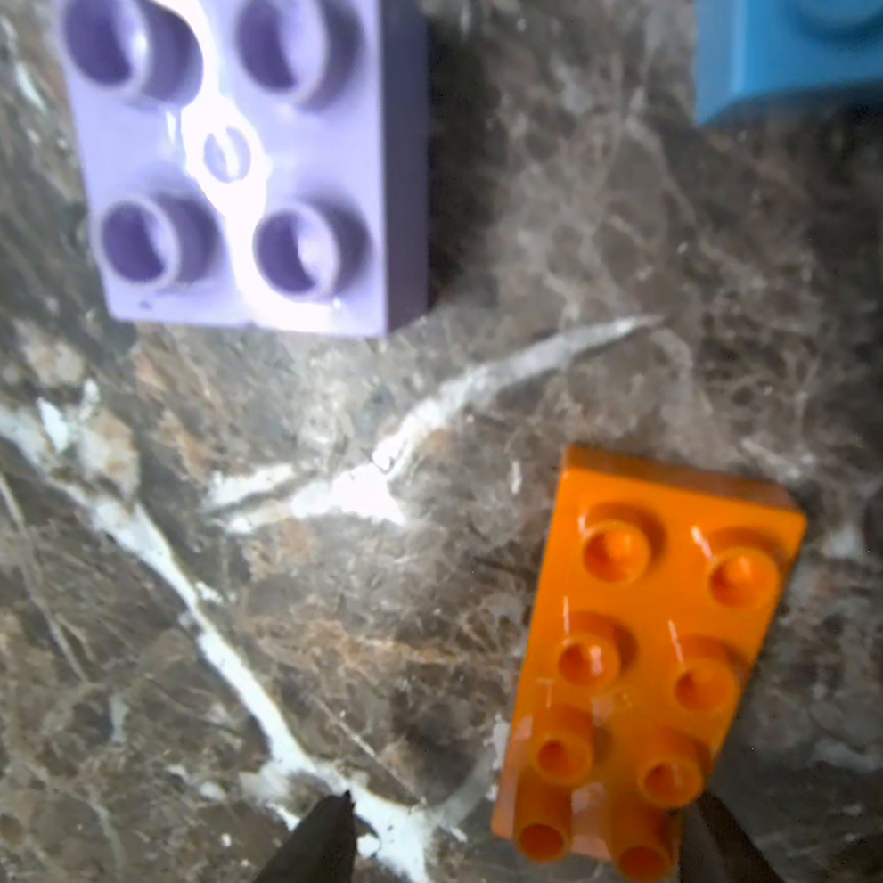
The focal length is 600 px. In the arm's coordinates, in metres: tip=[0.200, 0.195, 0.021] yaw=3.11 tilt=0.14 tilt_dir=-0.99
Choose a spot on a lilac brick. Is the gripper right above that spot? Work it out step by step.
Lilac brick: pixel (240, 138)
Going straight down, the gripper lands at: (508, 820)
Gap right in the image: about -0.026 m
Gap up in the image: about 0.089 m
Image right, in the arm's axes = (cos(yaw), sin(yaw)) = (cos(3.11), sin(3.11)) = (-1.000, 0.032)
Image up, in the arm's axes = (-sin(yaw), cos(yaw)) = (-0.032, -1.000)
Move = gap right * image right + gap up * image up = -0.026 * (-1.000, 0.032) + 0.089 * (-0.032, -1.000) = (0.023, -0.090) m
New position = tip + move = (0.200, 0.195) + (0.023, -0.090) = (0.223, 0.105) m
Length of the move = sqrt(0.023^2 + (-0.090)^2) = 0.093 m
Lined up (within 0.02 m)? 0.093 >= 0.02, so no
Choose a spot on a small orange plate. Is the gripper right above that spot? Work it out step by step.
Small orange plate: pixel (652, 665)
Going straight down, the gripper lands at: (508, 820)
Gap right in the image: about 0.020 m
Gap up in the image: about 0.029 m
Image right, in the arm's axes = (cos(yaw), sin(yaw)) = (cos(3.11), sin(3.11)) = (-1.000, 0.032)
Image up, in the arm's axes = (-sin(yaw), cos(yaw)) = (-0.032, -1.000)
Move = gap right * image right + gap up * image up = 0.020 * (-1.000, 0.032) + 0.029 * (-0.032, -1.000) = (-0.021, -0.028) m
New position = tip + move = (0.200, 0.195) + (-0.021, -0.028) = (0.179, 0.167) m
Length of the move = sqrt((-0.021)^2 + (-0.028)^2) = 0.035 m
Lined up (within 0.02 m)? 0.035 >= 0.02, so no
